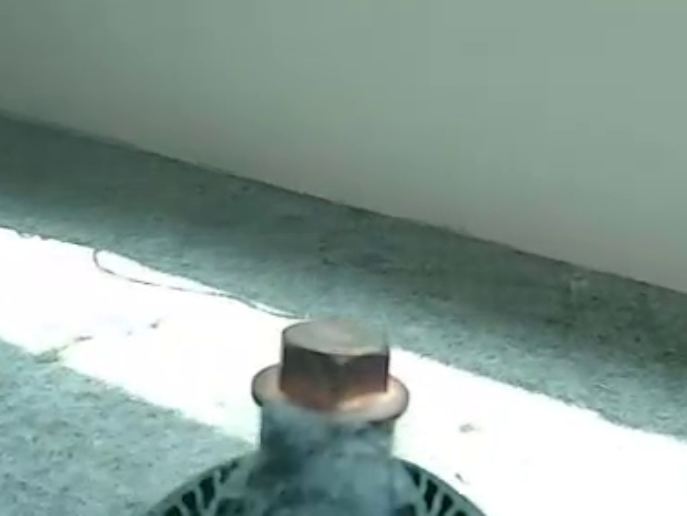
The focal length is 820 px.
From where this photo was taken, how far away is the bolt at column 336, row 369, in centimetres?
approx. 10.4 cm

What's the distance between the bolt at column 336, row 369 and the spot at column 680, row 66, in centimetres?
approx. 36.9 cm

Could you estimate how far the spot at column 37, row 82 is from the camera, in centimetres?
approx. 63.2 cm

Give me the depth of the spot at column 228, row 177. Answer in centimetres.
approx. 56.5 cm

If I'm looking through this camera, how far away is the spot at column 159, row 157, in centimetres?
approx. 59.0 cm

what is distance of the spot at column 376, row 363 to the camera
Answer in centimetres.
approx. 10.8 cm

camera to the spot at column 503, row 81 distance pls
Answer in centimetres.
approx. 45.9 cm

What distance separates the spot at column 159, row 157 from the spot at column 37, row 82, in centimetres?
approx. 12.2 cm

